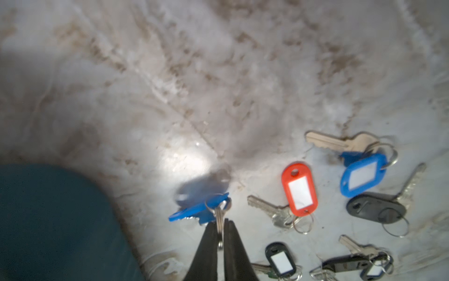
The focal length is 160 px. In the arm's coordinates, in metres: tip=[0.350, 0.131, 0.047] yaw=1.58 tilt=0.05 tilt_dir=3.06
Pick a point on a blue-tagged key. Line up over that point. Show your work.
Blue-tagged key: at (197, 211)
Spot straight below the gripper: (222, 211)
Offset right in the picture ~ -0.019 m
Offset up in the picture ~ -0.009 m
Picture right, in the arm's axes = (cos(yaw), sin(yaw)) = (cos(1.58), sin(1.58)) = (-0.009, 1.000)
Picture up, in the arm's axes = (-sin(yaw), cos(yaw)) = (-1.000, -0.009)
Move = offset right * picture right + offset up * picture up = -0.019 * (-0.009, 1.000) + (-0.009) * (-1.000, -0.009) = (0.009, -0.019) m
Goal = tip + move = (0.350, 0.131) + (0.009, -0.019) = (0.359, 0.112) m
Length of the move = sqrt(0.009**2 + (-0.019)**2) = 0.021 m
Lined up already (within 0.02 m)? 0.021 >= 0.02, so no
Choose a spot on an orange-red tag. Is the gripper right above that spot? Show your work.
Orange-red tag: at (297, 175)
Spot straight below the gripper: (222, 211)
Offset right in the picture ~ 0.055 m
Offset up in the picture ~ 0.016 m
Picture right, in the arm's axes = (cos(yaw), sin(yaw)) = (cos(1.58), sin(1.58)) = (-0.009, 1.000)
Picture up, in the arm's axes = (-sin(yaw), cos(yaw)) = (-1.000, -0.009)
Move = offset right * picture right + offset up * picture up = 0.055 * (-0.009, 1.000) + 0.016 * (-1.000, -0.009) = (-0.016, 0.055) m
Goal = tip + move = (0.350, 0.131) + (-0.016, 0.055) = (0.334, 0.186) m
Length of the move = sqrt((-0.016)**2 + 0.055**2) = 0.057 m
Lined up (within 0.02 m)? 0.057 >= 0.02, so no
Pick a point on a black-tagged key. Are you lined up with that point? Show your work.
Black-tagged key: at (348, 262)
Spot straight below the gripper: (222, 211)
Offset right in the picture ~ 0.131 m
Offset up in the picture ~ -0.088 m
Picture right, in the arm's axes = (cos(yaw), sin(yaw)) = (cos(1.58), sin(1.58)) = (-0.009, 1.000)
Picture up, in the arm's axes = (-sin(yaw), cos(yaw)) = (-1.000, -0.009)
Move = offset right * picture right + offset up * picture up = 0.131 * (-0.009, 1.000) + (-0.088) * (-1.000, -0.009) = (0.087, 0.132) m
Goal = tip + move = (0.350, 0.131) + (0.087, 0.132) = (0.437, 0.263) m
Length of the move = sqrt(0.087**2 + 0.132**2) = 0.158 m
Lined up (within 0.02 m)? 0.158 >= 0.02, so no
